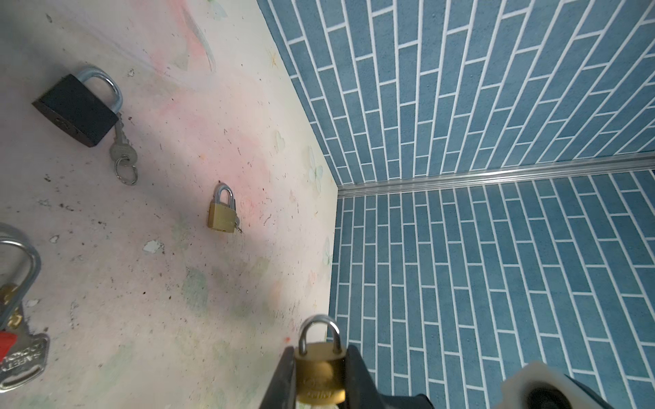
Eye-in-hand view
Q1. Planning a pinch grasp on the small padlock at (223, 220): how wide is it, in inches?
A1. 1.2 in

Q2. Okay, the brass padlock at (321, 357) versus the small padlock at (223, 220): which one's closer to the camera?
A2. The brass padlock

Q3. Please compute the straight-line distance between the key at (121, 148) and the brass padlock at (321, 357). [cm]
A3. 21.1 cm

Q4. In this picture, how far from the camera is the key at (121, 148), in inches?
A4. 7.2 in

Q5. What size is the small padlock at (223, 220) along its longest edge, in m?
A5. 0.057 m

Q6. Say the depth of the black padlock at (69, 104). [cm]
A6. 14.7 cm

